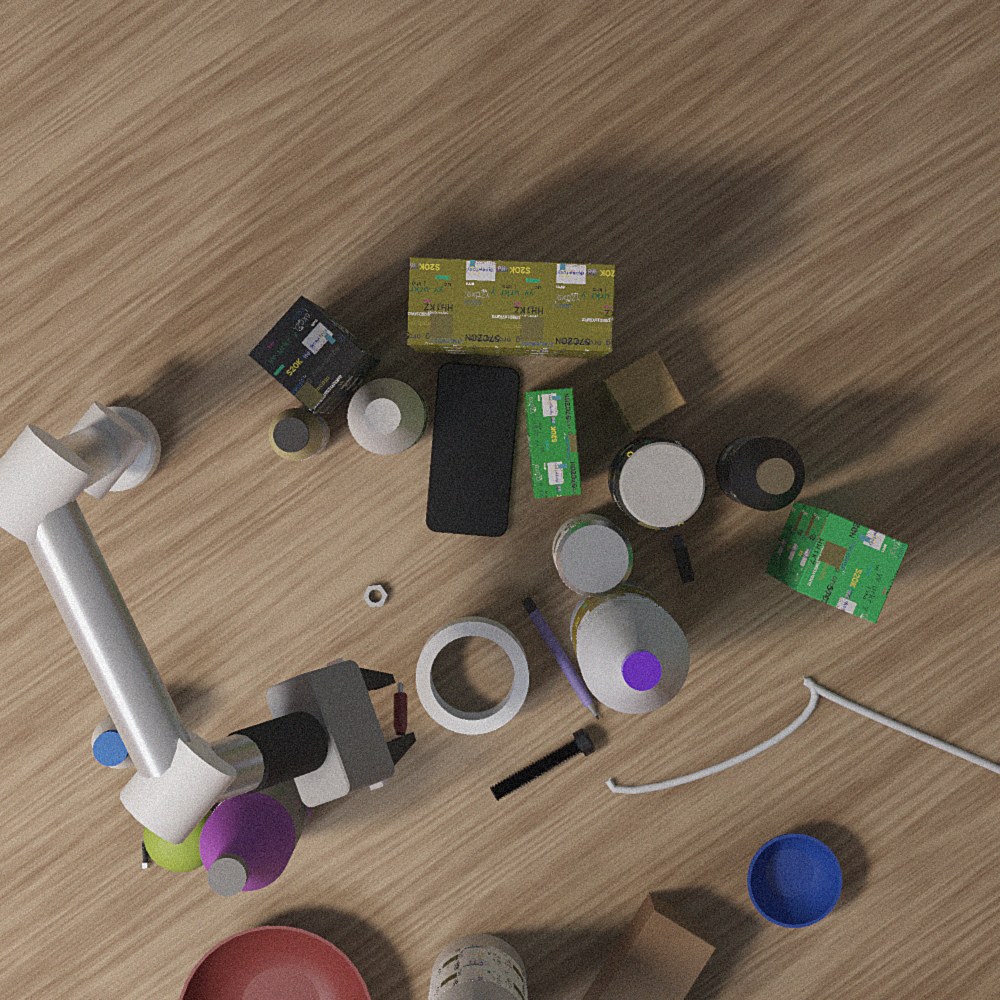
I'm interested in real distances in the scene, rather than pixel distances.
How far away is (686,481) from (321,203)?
42.7 centimetres

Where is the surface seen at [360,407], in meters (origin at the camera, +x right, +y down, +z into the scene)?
(-0.118, -0.078, 1.730)

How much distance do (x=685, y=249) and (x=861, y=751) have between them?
486 millimetres

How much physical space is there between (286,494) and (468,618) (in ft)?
0.66

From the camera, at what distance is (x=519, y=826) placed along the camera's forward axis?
74.01 inches

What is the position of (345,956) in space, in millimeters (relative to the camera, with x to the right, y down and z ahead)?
(-138, 407, 1828)

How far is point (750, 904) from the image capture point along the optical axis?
188.3 cm

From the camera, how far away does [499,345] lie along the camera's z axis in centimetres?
163.9

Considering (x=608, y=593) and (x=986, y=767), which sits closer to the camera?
(x=608, y=593)

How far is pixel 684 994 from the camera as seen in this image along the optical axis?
5.961 feet

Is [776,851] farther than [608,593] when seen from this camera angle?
Yes

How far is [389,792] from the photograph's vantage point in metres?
1.88

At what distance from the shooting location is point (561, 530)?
182.0 centimetres

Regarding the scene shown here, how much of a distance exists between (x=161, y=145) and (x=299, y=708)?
0.56 metres

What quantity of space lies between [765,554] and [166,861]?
1.985ft

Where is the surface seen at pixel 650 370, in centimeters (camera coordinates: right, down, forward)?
(13.3, -11.4, 180.9)

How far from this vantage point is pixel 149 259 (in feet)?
6.10

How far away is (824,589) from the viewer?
1674 mm

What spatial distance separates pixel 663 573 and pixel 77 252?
60.6 centimetres

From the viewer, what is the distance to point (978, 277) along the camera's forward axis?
1.86m
